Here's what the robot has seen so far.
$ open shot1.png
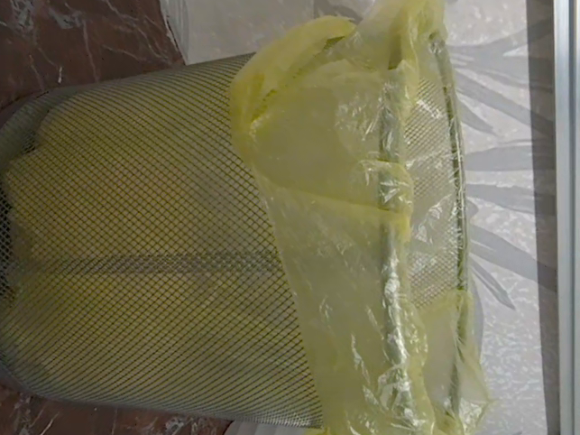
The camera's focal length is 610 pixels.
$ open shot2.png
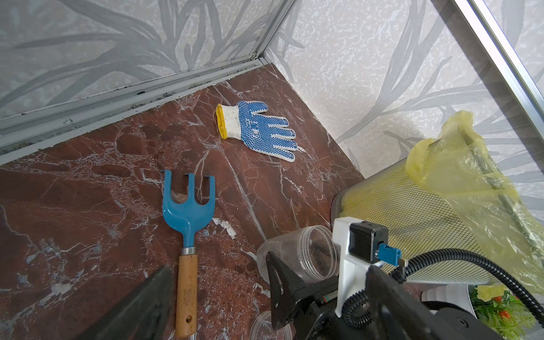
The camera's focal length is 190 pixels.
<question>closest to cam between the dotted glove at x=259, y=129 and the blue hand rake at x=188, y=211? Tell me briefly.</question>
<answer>The blue hand rake sits closer.</answer>
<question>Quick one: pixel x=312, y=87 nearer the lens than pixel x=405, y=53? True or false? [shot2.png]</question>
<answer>false</answer>
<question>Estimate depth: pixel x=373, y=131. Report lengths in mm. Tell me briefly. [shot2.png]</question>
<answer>That's 612 mm.</answer>
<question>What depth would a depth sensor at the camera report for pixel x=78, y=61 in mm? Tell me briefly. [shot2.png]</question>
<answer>Somewhere near 263 mm.</answer>
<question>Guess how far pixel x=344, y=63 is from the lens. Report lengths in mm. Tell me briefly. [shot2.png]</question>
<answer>553 mm from the camera.</answer>
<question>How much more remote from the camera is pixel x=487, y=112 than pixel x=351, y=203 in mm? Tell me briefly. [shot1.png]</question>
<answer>by 353 mm</answer>
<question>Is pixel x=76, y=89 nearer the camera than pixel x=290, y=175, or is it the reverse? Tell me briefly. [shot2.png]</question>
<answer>Pixel x=76, y=89 is nearer the lens.</answer>
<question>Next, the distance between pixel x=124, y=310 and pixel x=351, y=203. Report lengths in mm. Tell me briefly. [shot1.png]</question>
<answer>approx 156 mm</answer>
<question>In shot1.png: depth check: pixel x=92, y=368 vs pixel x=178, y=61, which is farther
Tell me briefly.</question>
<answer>pixel x=178, y=61</answer>
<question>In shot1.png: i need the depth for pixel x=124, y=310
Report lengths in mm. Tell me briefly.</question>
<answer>The depth is 356 mm.</answer>
